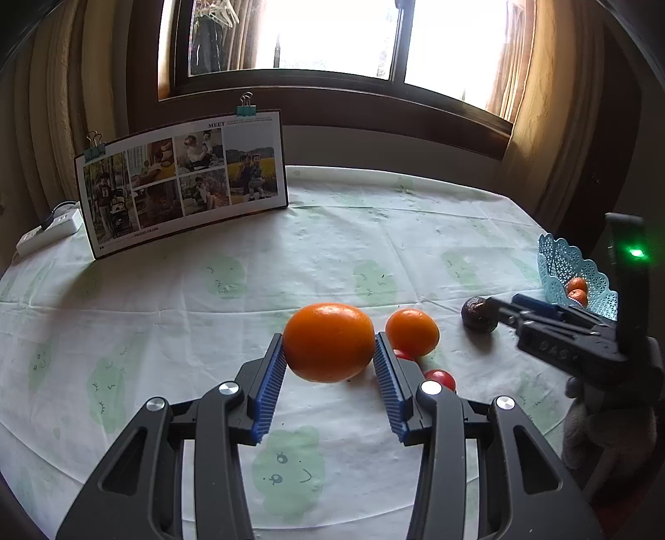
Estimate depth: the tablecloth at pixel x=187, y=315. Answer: Around 20.3cm.
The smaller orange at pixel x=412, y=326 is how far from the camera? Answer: Around 18.3cm.
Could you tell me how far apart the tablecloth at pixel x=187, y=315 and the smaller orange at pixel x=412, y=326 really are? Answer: Around 19.1cm.
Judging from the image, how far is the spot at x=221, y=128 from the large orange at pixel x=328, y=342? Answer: Around 30.3cm.
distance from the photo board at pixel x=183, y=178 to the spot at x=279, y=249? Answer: Around 15.9cm.
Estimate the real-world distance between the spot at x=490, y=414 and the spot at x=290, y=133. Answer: Around 73.1cm.
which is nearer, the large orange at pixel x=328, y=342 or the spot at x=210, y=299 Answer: The large orange at pixel x=328, y=342.
